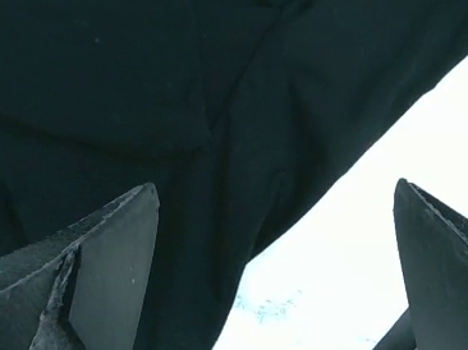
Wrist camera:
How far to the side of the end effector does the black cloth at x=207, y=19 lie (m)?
left 0.04 meters
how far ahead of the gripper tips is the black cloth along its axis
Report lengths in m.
0.19 meters
